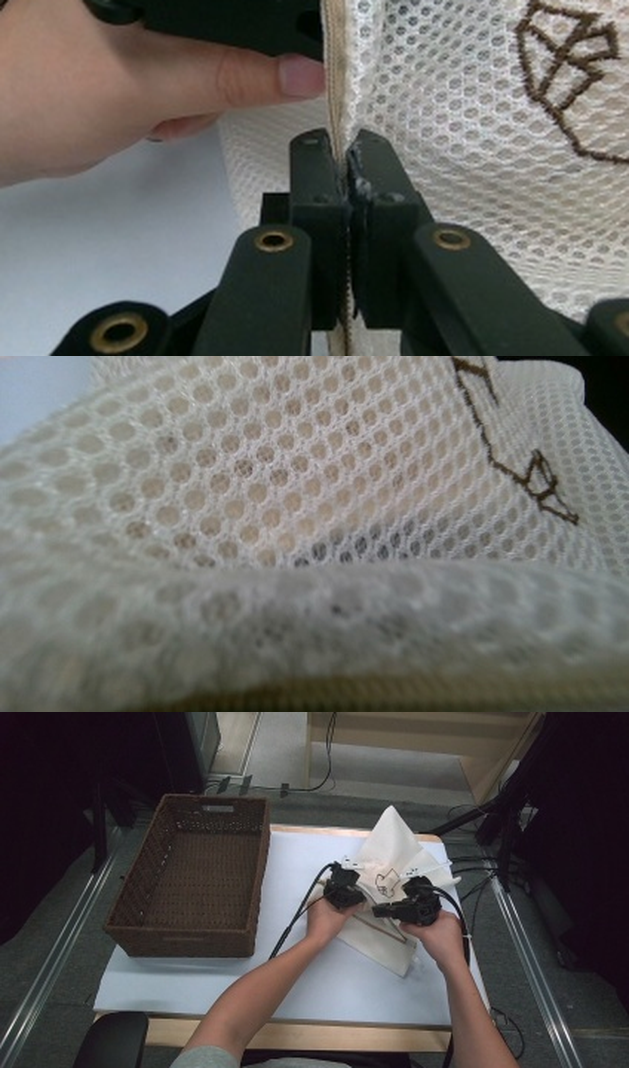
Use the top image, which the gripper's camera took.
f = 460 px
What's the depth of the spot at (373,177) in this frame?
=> 0.086 m
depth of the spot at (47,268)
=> 0.224 m
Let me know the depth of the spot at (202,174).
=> 0.217 m
